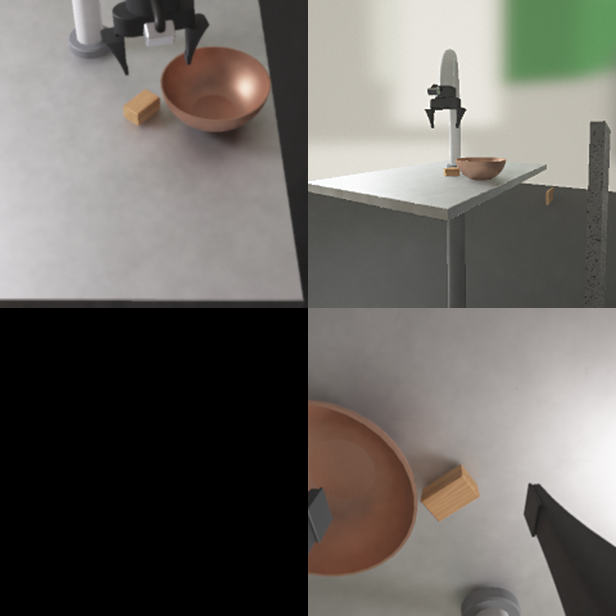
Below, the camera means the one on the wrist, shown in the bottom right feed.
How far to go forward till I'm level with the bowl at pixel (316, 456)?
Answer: 174 mm
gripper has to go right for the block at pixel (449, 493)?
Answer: yes
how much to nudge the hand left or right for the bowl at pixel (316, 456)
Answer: left: 140 mm
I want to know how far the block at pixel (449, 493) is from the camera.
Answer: 297 mm
